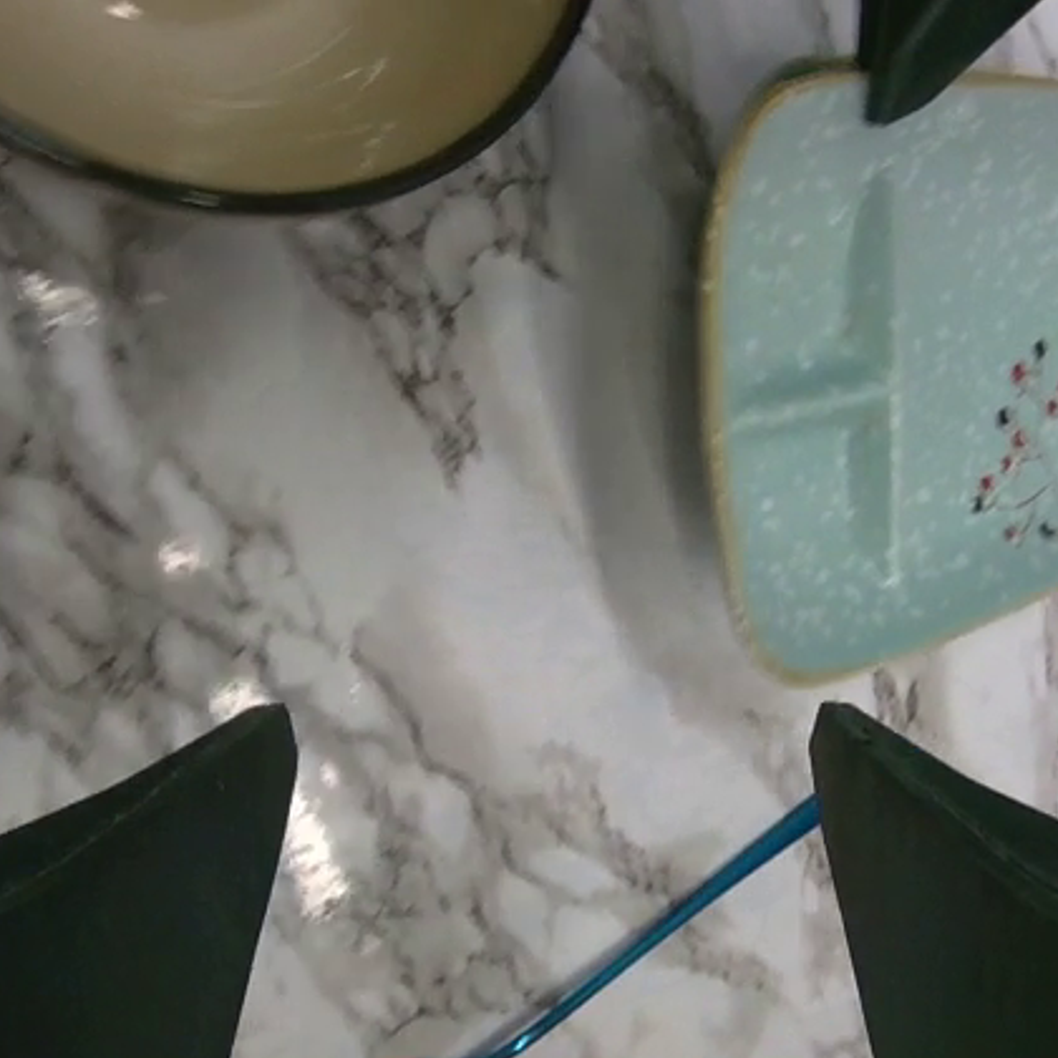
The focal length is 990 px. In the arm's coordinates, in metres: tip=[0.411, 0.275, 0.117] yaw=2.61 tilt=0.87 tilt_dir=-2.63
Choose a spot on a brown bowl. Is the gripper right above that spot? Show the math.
Brown bowl: pixel (225, 99)
Spot straight below the gripper: (350, 629)
Gap right in the image ≈ -0.028 m
Gap up in the image ≈ 0.104 m
Image right, in the arm's axes = (cos(yaw), sin(yaw)) = (cos(2.61), sin(2.61)) = (-0.862, 0.507)
Image up, in the arm's axes = (-sin(yaw), cos(yaw)) = (-0.507, -0.862)
Move = gap right × image right + gap up × image up = -0.028 × (-0.862, 0.507) + 0.104 × (-0.507, -0.862) = (-0.029, -0.104) m
New position = tip + move = (0.411, 0.275) + (-0.029, -0.104) = (0.382, 0.171) m
Distance to move = √((-0.029)² + (-0.104)²) = 0.108 m
Lined up (within 0.02 m)? 0.108 ≥ 0.02, so no
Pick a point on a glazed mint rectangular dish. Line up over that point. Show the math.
Glazed mint rectangular dish: pixel (966, 313)
Spot straight below the gripper: (350, 629)
Gap right in the image ≈ 0.155 m
Gap up in the image ≈ 0.076 m
Image right, in the arm's axes = (cos(yaw), sin(yaw)) = (cos(2.61), sin(2.61)) = (-0.862, 0.507)
Image up, in the arm's axes = (-sin(yaw), cos(yaw)) = (-0.507, -0.862)
Move = gap right × image right + gap up × image up = 0.155 × (-0.862, 0.507) + 0.076 × (-0.507, -0.862) = (-0.172, 0.013) m
New position = tip + move = (0.411, 0.275) + (-0.172, 0.013) = (0.239, 0.288) m
Distance to move = √((-0.172)² + 0.013²) = 0.172 m
Already lined up (within 0.02 m)? 0.172 ≥ 0.02, so no
